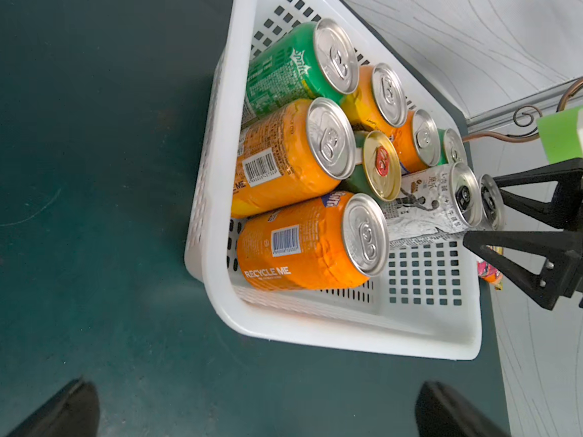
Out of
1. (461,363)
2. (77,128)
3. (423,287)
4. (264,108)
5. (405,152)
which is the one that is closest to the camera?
(77,128)

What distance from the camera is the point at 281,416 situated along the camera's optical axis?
1.021ft

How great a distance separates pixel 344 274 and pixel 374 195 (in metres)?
0.07

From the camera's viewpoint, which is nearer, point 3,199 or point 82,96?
point 3,199

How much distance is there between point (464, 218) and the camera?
29.6 cm

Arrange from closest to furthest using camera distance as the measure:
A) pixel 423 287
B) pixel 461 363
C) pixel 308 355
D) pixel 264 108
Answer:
pixel 264 108
pixel 308 355
pixel 423 287
pixel 461 363

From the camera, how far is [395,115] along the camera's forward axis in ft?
0.99

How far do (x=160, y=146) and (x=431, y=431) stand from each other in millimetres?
247

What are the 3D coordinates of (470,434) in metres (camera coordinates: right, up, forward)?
(0.040, -0.046, 0.083)

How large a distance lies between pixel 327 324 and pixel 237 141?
4.77 inches

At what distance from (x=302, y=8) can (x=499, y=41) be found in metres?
0.52

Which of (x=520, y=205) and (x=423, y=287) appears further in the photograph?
(x=423, y=287)

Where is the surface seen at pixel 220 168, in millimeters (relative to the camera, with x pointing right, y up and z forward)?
(-39, 25, 180)

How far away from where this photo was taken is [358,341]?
237mm

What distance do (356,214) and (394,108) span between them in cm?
11.7

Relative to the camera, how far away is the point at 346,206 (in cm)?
22.9

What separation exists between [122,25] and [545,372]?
869 millimetres

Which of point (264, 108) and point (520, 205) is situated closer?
point (264, 108)

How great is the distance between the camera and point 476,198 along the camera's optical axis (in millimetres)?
313

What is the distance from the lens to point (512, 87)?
75.5cm

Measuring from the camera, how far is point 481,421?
8.2 centimetres

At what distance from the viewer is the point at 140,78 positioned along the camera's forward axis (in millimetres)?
264

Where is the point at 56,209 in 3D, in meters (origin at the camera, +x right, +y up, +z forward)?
(-0.153, 0.005, 0.207)
